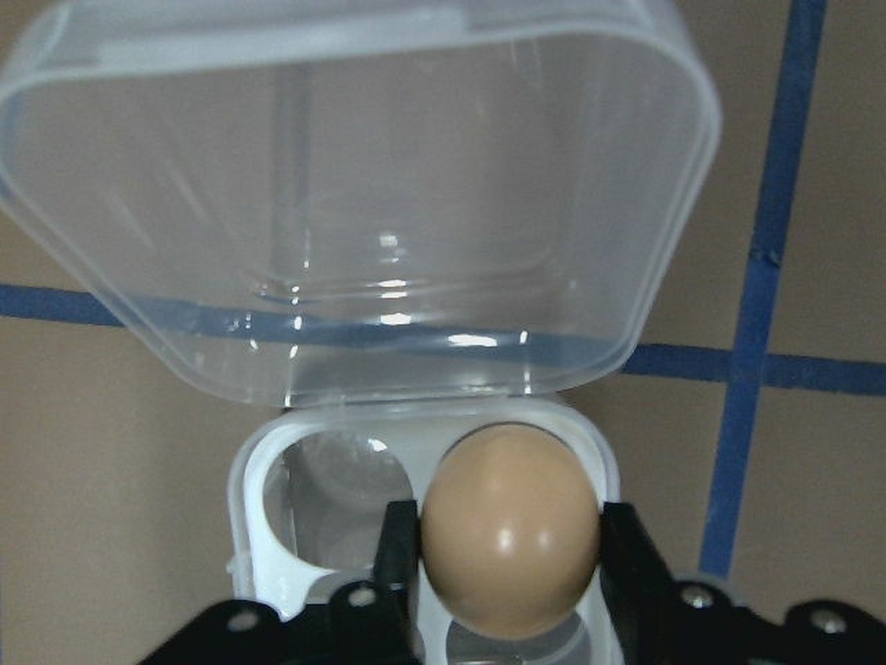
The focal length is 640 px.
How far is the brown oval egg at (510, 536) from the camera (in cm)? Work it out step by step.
True span ≈ 4.9 cm
Edges: (510, 424), (510, 639)
Span in pixels = 639 - 424 = 215 px
Distance = focal length * true span / span in pixels = 640 * 4.9 / 215 = 14.6 cm
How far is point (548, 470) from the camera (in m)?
0.149
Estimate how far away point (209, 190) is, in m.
0.187
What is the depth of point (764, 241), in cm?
18.5
